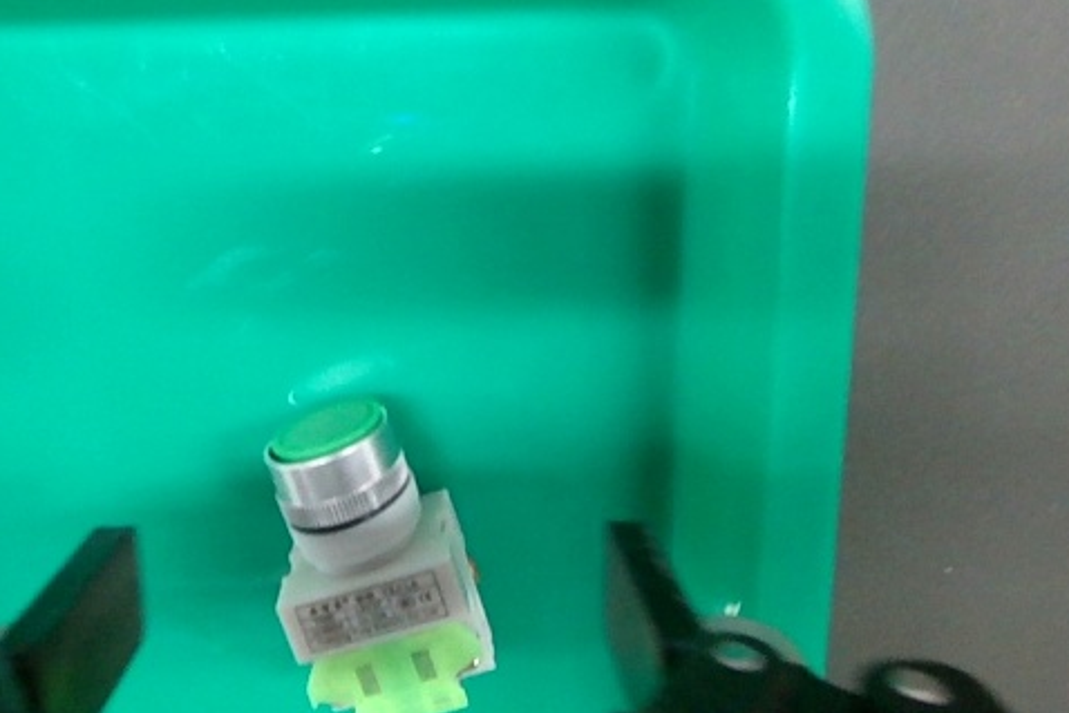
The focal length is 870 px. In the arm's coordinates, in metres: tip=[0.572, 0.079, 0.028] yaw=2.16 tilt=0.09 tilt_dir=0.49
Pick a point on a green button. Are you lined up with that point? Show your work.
Green button: at (361, 568)
Going straight down, the gripper lands at: (377, 567)
Error right in the picture ≈ -0.003 m
Error up in the picture ≈ -0.001 m
Picture right, in the arm's axes = (cos(yaw), sin(yaw)) = (cos(2.16), sin(2.16)) = (-0.556, 0.831)
Picture up, in the arm's axes = (-sin(yaw), cos(yaw)) = (-0.831, -0.556)
Move = error right × picture right + error up × picture up = -0.003 × (-0.556, 0.831) + (-0.001) × (-0.831, -0.556) = (0.002, -0.002) m
Goal = tip + move = (0.572, 0.079) + (0.002, -0.002) = (0.574, 0.077) m
Distance to move = √(0.002² + (-0.002)²) = 0.003 m
Lined up (within 0.02 m)? 0.003 < 0.02, so yes
